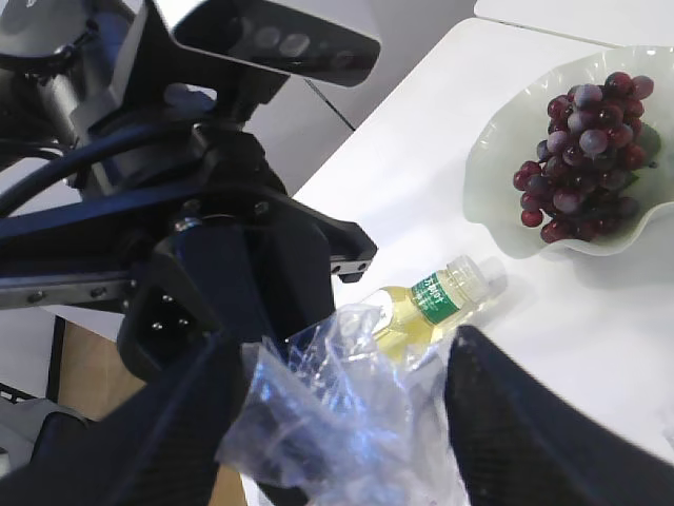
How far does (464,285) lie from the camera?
1.505 ft

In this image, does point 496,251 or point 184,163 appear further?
point 496,251

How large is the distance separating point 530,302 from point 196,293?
37.1 centimetres

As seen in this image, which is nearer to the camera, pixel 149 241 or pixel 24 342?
pixel 149 241

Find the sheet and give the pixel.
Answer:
(347, 411)

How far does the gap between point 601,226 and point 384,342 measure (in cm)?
20.9

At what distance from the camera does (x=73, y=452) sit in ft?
0.229

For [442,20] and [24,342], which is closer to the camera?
[442,20]

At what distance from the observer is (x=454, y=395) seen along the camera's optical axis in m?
0.113

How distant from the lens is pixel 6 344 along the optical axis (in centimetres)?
266.9

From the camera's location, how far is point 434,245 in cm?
56.4

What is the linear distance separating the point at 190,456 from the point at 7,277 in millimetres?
84

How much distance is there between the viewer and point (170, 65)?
173 millimetres

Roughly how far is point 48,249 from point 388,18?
1.073 meters

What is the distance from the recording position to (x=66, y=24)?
0.216 metres

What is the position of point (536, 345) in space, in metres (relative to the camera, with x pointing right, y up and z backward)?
(0.161, -0.092, -0.425)

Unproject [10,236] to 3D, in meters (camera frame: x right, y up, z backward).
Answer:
(-0.087, -0.001, -0.138)

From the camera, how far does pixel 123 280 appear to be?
0.522 feet
